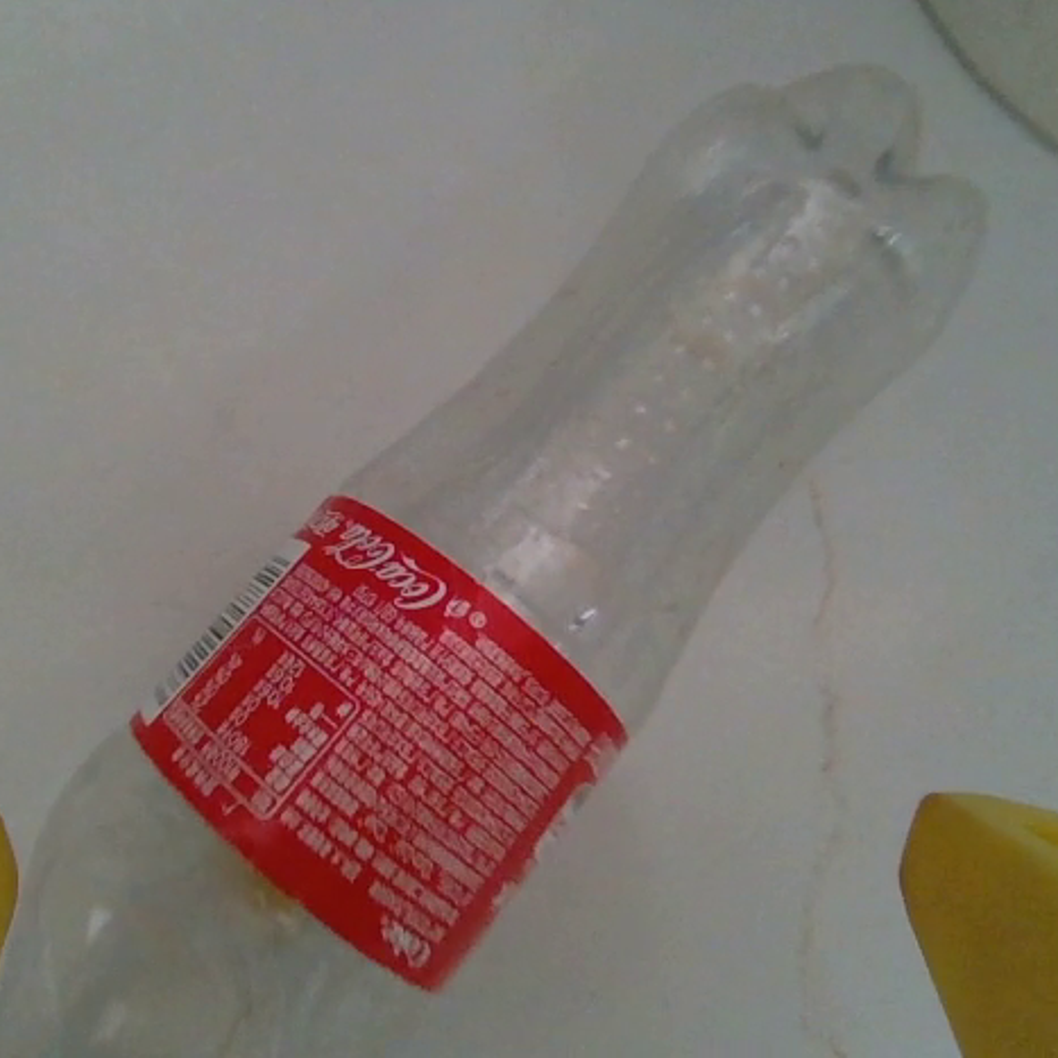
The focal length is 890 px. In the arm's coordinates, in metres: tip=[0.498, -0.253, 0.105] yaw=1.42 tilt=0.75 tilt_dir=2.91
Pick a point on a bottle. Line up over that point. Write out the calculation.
Bottle: at (381, 730)
Where the gripper would land: (443, 835)
Offset right in the image ≈ -0.008 m
Offset up in the image ≈ 0.012 m
Image right, in the arm's axes = (cos(yaw), sin(yaw)) = (cos(1.42), sin(1.42)) = (0.150, 0.989)
Image up, in the arm's axes = (-sin(yaw), cos(yaw)) = (-0.989, 0.150)
Move = offset right × image right + offset up × image up = -0.008 × (0.150, 0.989) + 0.012 × (-0.989, 0.150) = (-0.013, -0.006) m
New position = tip + move = (0.498, -0.253) + (-0.013, -0.006) = (0.485, -0.259) m
Distance to move = √((-0.013)² + (-0.006)²) = 0.014 m
Lined up before moving (within 0.02 m)? 0.014 < 0.02, so yes
